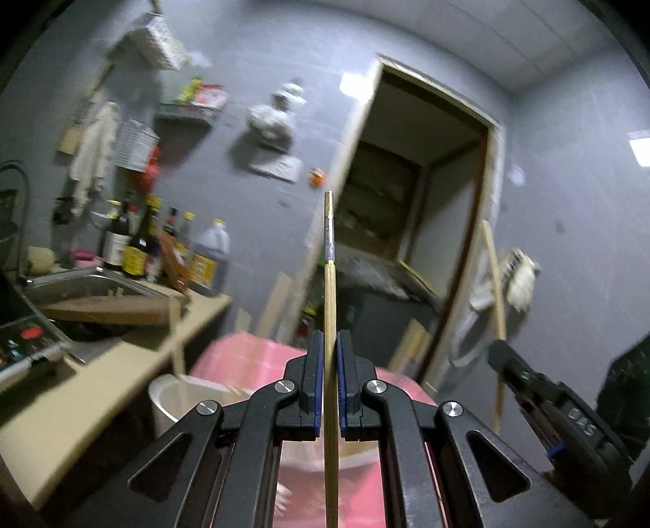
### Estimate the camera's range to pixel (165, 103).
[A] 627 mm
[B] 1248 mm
A

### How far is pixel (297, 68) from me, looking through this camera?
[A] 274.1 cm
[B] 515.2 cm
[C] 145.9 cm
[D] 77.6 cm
D

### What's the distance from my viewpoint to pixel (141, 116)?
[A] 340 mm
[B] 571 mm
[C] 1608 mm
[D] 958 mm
B

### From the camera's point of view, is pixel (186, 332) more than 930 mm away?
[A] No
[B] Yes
A

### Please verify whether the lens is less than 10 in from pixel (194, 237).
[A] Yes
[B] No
B

